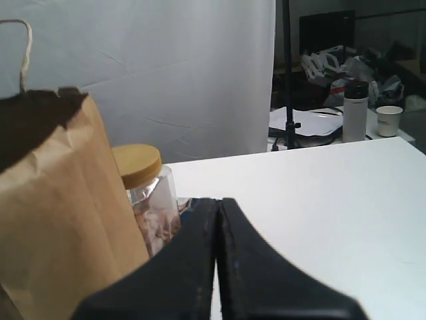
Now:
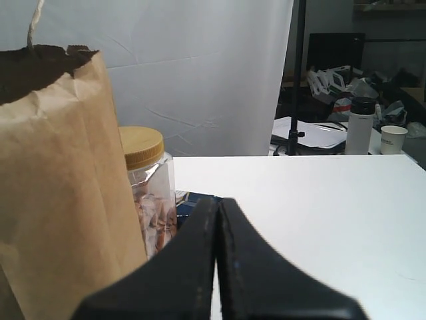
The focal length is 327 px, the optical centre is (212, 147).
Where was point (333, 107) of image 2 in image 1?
[329, 89]
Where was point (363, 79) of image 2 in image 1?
[357, 57]
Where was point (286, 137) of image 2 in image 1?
[283, 128]
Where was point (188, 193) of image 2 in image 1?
[191, 199]
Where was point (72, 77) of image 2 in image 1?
[65, 129]
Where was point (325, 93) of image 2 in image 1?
[321, 76]
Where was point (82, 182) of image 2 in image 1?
[84, 222]
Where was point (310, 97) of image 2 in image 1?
[306, 82]
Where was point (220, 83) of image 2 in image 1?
[212, 83]
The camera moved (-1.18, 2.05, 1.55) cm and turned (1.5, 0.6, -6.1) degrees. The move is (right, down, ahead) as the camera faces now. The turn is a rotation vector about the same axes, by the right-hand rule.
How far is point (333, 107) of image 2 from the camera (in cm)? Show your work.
Match in image 1: (329, 89)
Lens distortion: small
Corrected for the turn = (329, 89) rotated by (-1.5, -0.6, 6.1) degrees = (330, 110)
Disparity in x = 330 − 333 = -3 px, too small to triangulate
Depth ≈ 183.7 cm
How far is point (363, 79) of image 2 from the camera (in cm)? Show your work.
Match in image 1: (357, 57)
Lens distortion: small
Corrected for the turn = (357, 57) rotated by (-1.5, -0.6, 6.1) degrees = (360, 82)
Disparity in x = 360 − 363 = -3 px, too small to triangulate
Depth ≈ 191.6 cm
